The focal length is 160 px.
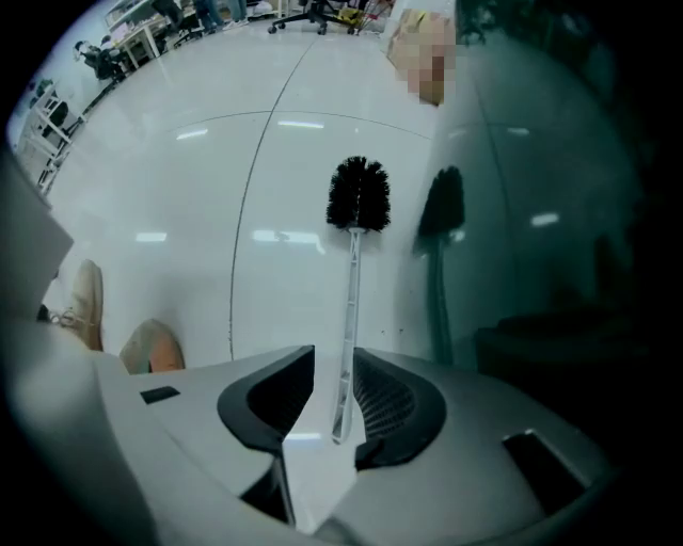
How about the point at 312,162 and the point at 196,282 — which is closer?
the point at 196,282

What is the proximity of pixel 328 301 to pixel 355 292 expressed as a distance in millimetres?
37

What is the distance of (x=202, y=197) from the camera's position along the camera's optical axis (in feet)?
0.59

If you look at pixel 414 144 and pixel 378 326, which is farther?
pixel 414 144

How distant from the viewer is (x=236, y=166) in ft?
0.64

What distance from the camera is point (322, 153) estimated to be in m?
0.22

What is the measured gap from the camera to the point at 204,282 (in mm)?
167

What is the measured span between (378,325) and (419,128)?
437mm

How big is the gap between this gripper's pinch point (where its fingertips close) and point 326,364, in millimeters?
107

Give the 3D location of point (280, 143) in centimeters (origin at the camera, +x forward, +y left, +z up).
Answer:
(21.5, 9.6, 19.7)

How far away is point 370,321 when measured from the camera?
0.20m

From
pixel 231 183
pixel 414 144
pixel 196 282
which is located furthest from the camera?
pixel 414 144

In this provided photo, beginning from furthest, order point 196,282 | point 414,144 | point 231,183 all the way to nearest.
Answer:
1. point 414,144
2. point 231,183
3. point 196,282

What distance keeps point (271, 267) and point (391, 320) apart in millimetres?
169

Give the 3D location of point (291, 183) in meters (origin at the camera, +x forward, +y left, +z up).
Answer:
(0.208, 0.067, 0.115)

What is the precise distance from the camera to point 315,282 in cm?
19.6

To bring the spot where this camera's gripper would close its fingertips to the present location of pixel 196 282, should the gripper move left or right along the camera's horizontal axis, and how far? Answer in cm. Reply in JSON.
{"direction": "left", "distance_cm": 17.5}

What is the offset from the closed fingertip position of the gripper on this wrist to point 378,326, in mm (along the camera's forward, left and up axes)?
(94, -58, -28)

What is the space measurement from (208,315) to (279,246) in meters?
0.12

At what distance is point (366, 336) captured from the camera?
0.20 meters

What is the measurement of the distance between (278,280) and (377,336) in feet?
0.48

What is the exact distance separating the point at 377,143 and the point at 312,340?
1.104ft

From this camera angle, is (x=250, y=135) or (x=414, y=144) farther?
(x=414, y=144)

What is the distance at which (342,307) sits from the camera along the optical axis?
0.645 ft

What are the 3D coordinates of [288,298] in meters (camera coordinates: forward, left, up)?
(0.188, 0.061, -0.040)

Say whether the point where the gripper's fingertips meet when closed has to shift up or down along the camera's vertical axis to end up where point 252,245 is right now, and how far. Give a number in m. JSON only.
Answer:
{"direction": "up", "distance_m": 0.078}

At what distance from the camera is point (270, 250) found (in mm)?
192
